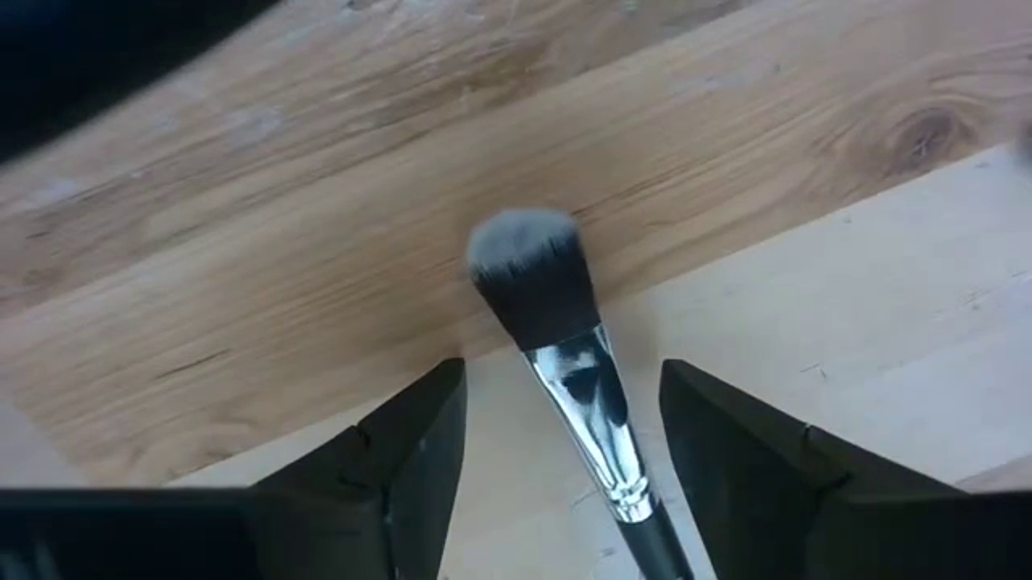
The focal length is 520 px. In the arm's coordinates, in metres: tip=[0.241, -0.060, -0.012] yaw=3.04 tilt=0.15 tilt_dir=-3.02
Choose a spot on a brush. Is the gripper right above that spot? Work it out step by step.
Brush: at (557, 345)
Going straight down, the gripper lands at: (567, 385)
Offset right in the image ≈ -0.003 m
Offset up in the image ≈ 0.010 m
Image right, in the arm's axes = (cos(yaw), sin(yaw)) = (cos(3.04), sin(3.04)) = (-0.995, 0.101)
Image up, in the arm's axes = (-sin(yaw), cos(yaw)) = (-0.101, -0.995)
Move = offset right × image right + offset up × image up = -0.003 × (-0.995, 0.101) + 0.010 × (-0.101, -0.995) = (0.002, -0.010) m
New position = tip + move = (0.241, -0.060) + (0.002, -0.010) = (0.243, -0.070) m
Length of the move = √(0.002² + (-0.010)²) = 0.010 m
Lined up (within 0.02 m)? 0.010 < 0.02, so yes
